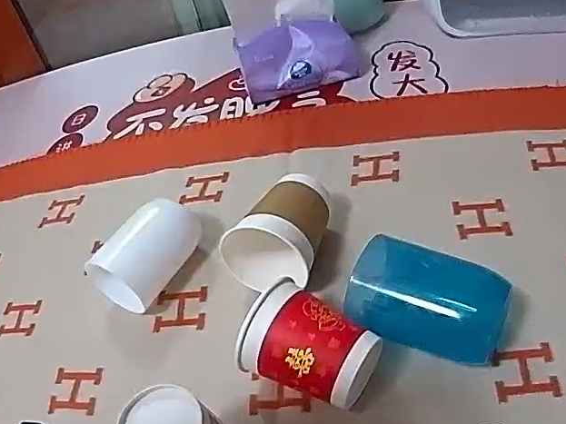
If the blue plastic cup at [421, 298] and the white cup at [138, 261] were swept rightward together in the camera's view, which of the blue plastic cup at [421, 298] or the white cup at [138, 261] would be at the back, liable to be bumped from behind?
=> the white cup
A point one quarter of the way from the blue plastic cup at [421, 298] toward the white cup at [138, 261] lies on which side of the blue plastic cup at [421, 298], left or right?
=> left
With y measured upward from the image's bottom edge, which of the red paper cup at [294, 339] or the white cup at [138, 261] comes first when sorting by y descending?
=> the white cup
